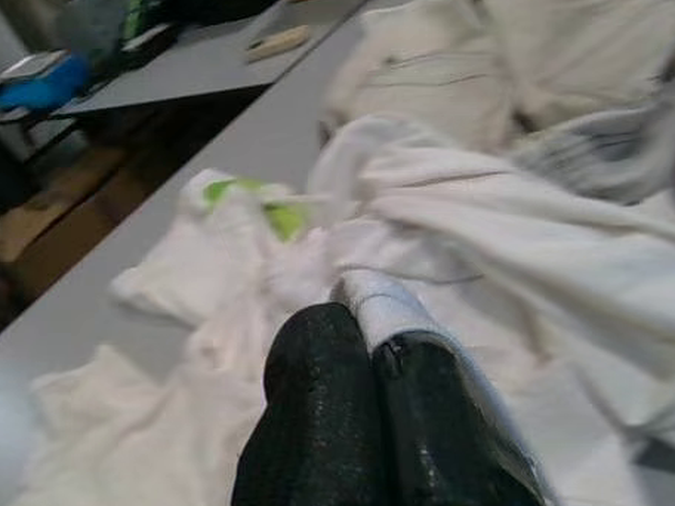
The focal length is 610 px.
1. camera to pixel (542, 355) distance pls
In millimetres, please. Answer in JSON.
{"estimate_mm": 295}
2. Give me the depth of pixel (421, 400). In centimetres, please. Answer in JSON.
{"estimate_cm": 6.5}
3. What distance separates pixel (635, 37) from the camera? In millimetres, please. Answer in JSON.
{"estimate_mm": 453}
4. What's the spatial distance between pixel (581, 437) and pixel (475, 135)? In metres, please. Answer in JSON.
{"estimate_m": 0.239}
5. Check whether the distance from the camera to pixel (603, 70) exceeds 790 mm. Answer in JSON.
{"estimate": false}
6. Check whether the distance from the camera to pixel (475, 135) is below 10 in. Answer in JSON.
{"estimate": false}
